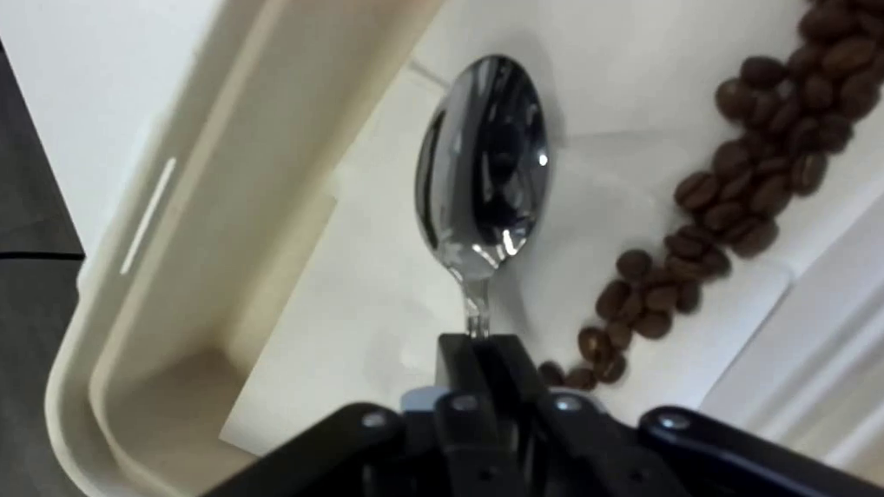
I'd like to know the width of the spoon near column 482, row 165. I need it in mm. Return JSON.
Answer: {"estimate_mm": 34}
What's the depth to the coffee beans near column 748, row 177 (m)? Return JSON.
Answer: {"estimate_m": 0.165}
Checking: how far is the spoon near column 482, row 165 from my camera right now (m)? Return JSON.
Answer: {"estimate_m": 0.159}
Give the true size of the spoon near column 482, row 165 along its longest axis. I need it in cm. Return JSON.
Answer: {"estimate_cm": 5.9}
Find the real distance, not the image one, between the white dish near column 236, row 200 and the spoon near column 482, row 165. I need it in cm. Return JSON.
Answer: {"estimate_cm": 6.8}
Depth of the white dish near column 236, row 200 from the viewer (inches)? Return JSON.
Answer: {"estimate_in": 7.0}
